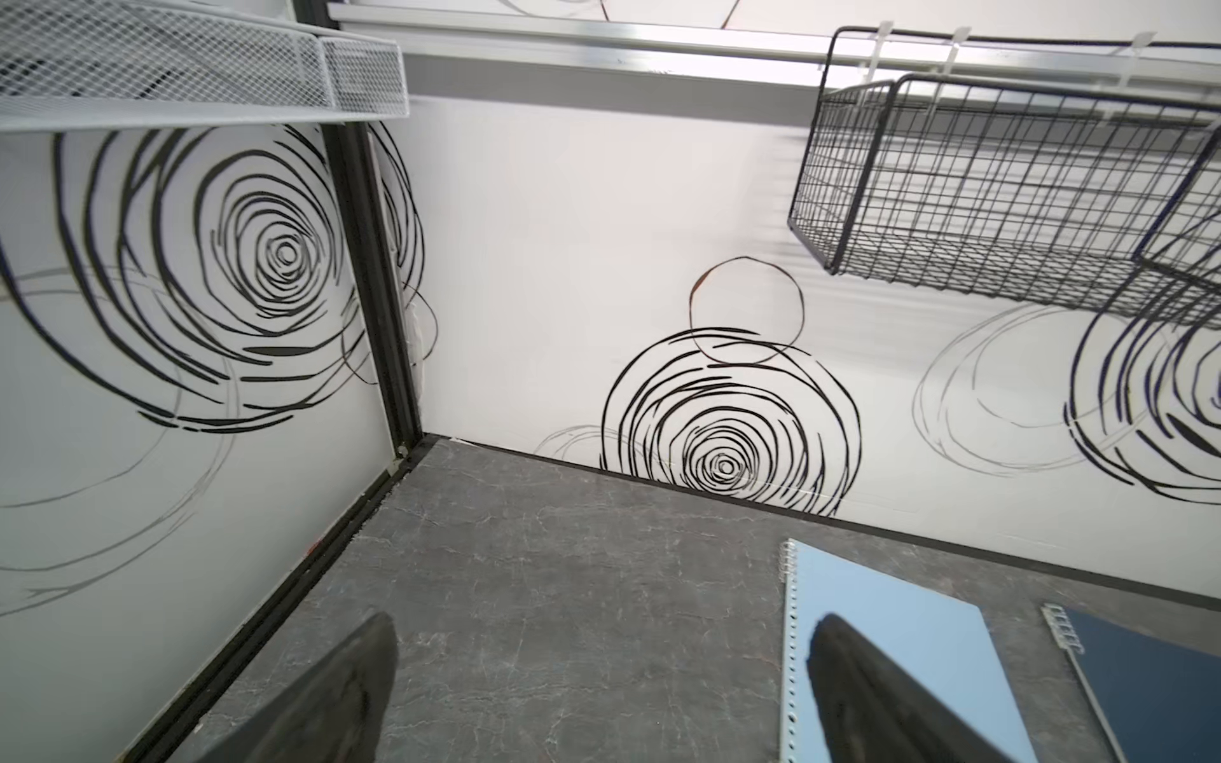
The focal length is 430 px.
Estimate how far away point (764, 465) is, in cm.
53.7
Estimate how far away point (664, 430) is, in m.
0.55
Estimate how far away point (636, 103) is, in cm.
38.9
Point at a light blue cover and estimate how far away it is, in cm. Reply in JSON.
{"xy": [930, 631], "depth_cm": 40.2}
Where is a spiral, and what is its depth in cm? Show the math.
Pixel: (727, 427)
Opposite edges: (613, 385), (860, 442)
Span in pixels = √((860 − 613)² + (442 − 385)²) = 253 px
Physical span ≈ 29.7 cm
Distance from the camera = focal length × physical span ÷ span in pixels = 430 × 29.7 ÷ 253 = 50.5 cm
